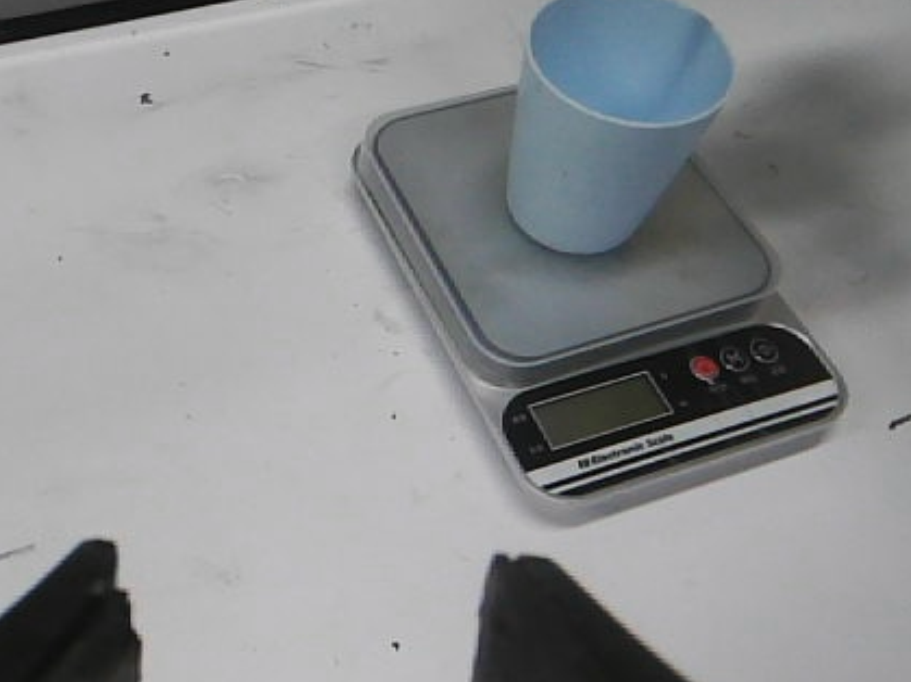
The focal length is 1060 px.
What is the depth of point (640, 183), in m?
0.398
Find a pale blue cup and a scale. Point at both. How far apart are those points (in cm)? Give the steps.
Pale blue cup: pixel (627, 68), depth ≈ 42.2 cm
Scale: pixel (646, 370), depth ≈ 42.9 cm
Difference across the image ≈ 12.0 cm
Depth difference = 42.9 - 42.2 = 0.7 cm
Straight-line distance = sqrt(difference across the image^2 + depth difference^2) = sqrt(12.0^2 + 0.7^2) = 12.0 cm
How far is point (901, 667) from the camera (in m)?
0.389
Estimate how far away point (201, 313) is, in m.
0.458
